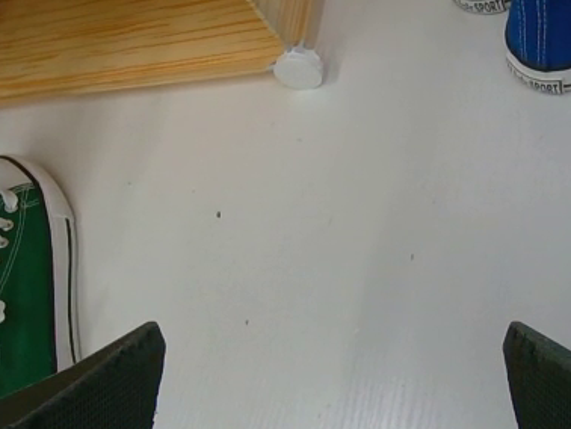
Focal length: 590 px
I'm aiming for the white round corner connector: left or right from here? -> left
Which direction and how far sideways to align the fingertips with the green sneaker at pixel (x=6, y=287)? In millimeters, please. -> left by 240
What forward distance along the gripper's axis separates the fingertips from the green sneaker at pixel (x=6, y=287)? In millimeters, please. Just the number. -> 181
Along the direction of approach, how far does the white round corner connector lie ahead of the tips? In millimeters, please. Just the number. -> 299
